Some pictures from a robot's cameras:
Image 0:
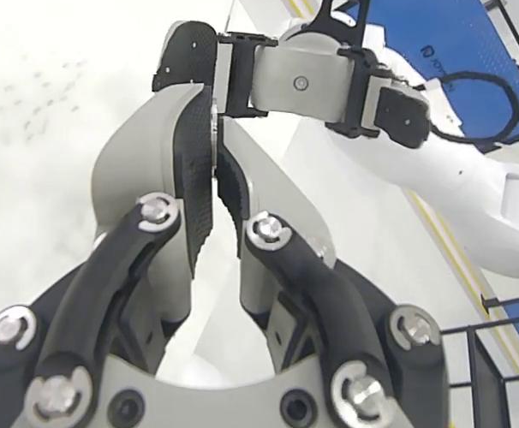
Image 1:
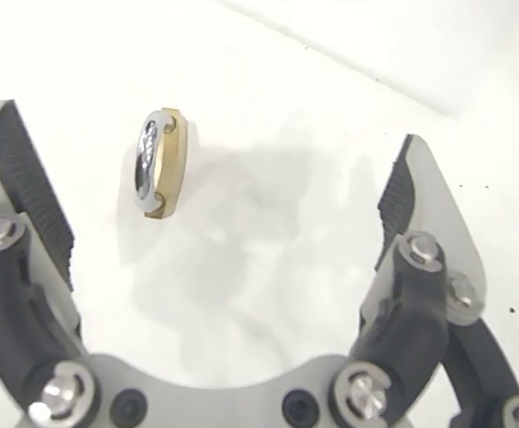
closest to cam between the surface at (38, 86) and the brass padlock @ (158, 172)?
the brass padlock @ (158, 172)
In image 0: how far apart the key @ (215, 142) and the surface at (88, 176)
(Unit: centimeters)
23.2 cm
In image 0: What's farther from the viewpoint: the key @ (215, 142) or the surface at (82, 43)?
the surface at (82, 43)
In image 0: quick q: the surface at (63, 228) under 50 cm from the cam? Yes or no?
yes
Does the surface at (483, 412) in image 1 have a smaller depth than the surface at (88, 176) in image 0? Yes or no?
yes
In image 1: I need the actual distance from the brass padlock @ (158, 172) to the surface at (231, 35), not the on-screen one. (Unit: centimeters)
8.6 cm
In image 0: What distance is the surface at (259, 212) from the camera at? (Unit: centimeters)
10.2 cm
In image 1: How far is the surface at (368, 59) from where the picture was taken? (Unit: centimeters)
19.1 cm
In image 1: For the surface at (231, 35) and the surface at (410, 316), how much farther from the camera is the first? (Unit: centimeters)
10.3 cm
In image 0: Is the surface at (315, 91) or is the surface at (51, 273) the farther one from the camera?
the surface at (51, 273)
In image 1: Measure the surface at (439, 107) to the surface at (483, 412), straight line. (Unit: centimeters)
14.8 cm
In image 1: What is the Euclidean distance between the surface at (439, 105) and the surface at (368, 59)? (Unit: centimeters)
4.0 cm
